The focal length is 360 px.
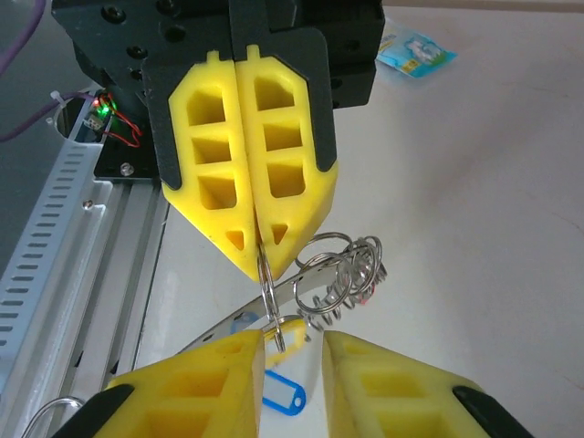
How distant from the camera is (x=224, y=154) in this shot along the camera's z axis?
107 mm

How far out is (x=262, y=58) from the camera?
10.0 cm

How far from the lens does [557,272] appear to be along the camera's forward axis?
0.33 metres

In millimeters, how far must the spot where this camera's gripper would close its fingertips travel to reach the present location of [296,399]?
200

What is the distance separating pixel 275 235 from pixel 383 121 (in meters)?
0.36

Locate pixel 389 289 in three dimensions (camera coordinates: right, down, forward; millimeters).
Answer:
(87, 62, 314)

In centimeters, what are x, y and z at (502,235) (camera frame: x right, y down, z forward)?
(20.6, 1.6, 34.6)

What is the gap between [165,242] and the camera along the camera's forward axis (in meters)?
0.33

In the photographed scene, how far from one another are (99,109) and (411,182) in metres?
0.34

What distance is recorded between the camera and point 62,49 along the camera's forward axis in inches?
18.85

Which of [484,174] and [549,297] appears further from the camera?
[484,174]

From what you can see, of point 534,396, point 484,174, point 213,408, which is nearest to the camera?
point 213,408

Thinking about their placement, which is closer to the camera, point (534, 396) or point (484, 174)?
point (534, 396)

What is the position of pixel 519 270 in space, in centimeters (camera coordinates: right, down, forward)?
(21.1, 4.8, 32.7)

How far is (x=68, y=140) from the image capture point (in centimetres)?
39.4

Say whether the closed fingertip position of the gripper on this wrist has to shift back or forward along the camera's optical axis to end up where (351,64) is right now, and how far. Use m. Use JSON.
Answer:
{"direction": "forward", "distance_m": 0.045}

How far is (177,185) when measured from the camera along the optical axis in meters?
0.10

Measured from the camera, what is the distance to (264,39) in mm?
100

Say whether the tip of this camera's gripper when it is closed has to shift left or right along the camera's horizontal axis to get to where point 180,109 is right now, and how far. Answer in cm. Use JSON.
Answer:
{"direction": "left", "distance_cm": 3.2}

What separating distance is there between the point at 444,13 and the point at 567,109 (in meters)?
0.24

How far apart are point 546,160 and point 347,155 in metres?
0.23

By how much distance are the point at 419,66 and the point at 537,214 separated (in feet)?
0.76

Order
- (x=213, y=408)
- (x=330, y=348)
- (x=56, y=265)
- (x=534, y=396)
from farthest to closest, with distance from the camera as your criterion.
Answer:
1. (x=56, y=265)
2. (x=534, y=396)
3. (x=330, y=348)
4. (x=213, y=408)

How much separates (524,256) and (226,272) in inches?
10.91

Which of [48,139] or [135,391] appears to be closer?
[135,391]

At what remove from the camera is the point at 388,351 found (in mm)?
79

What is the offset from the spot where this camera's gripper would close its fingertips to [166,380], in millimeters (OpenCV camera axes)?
(-24, -4, -27)
